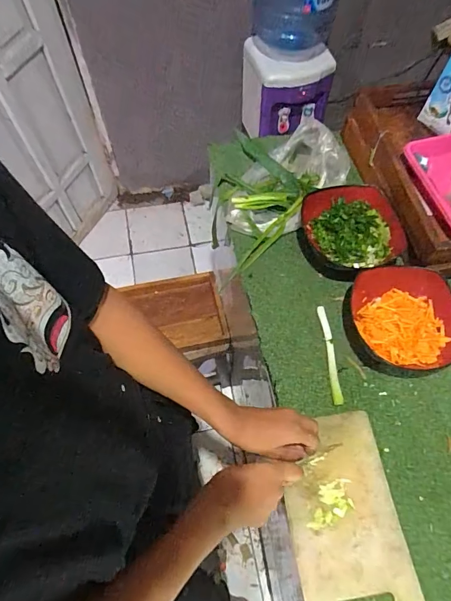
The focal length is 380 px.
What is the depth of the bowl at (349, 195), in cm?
72.5
